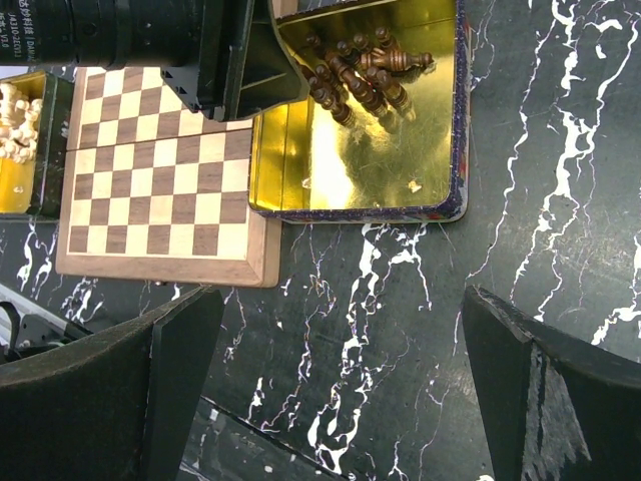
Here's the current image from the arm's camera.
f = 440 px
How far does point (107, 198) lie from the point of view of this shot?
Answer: 49.4 cm
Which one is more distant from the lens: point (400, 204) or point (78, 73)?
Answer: point (78, 73)
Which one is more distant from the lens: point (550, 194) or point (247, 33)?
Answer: point (550, 194)
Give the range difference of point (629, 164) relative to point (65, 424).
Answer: 20.7 cm
